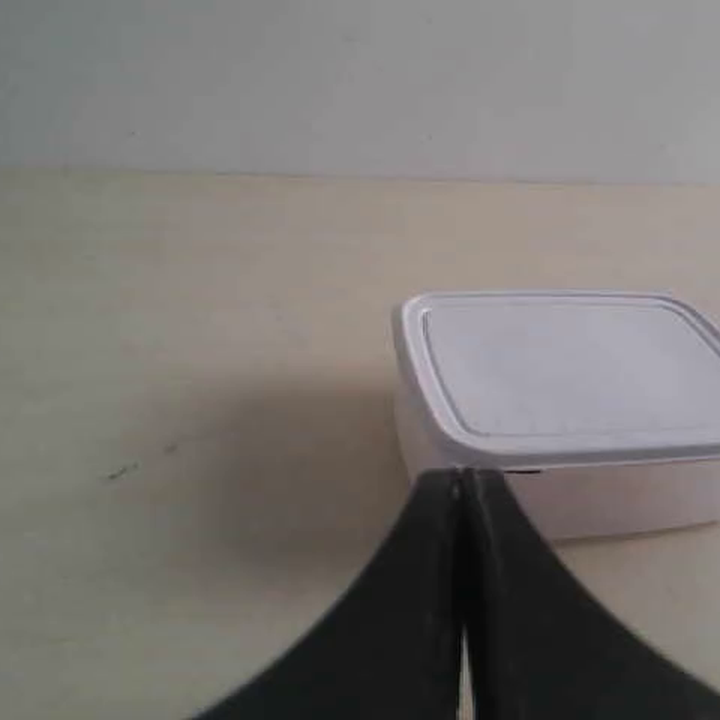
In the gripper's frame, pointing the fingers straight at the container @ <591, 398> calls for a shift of 6cm right and 8cm down.
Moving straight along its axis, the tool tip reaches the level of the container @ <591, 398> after 21cm.
